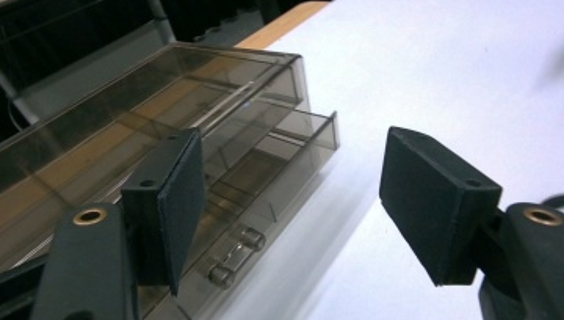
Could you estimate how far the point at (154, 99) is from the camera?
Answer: Approximately 27 cm
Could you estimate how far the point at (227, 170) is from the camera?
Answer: Approximately 20 cm
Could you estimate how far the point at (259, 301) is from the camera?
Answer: Approximately 21 cm
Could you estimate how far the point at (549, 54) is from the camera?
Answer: Approximately 35 cm
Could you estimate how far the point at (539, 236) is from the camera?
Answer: Approximately 7 cm
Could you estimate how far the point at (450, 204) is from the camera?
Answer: Approximately 8 cm
